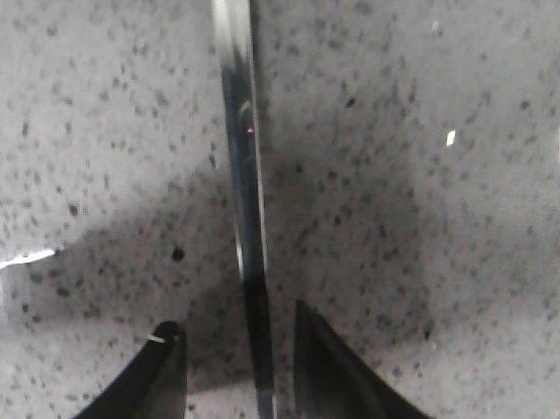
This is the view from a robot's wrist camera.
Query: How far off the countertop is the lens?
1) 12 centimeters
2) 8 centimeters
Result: 1)
